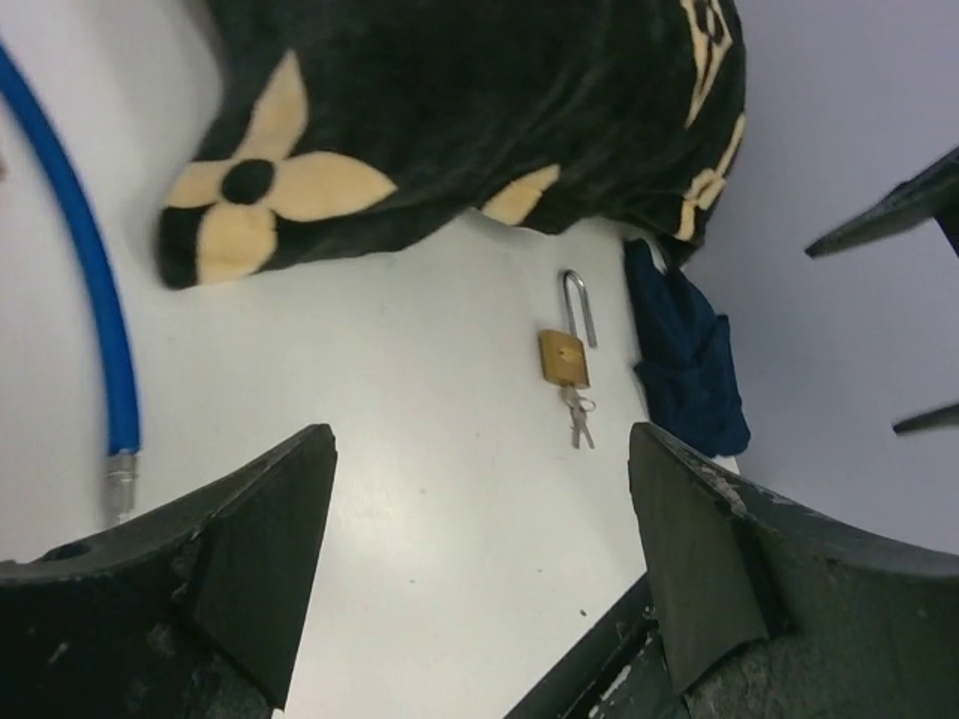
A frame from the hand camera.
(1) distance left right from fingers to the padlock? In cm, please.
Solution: right: 6.8 cm
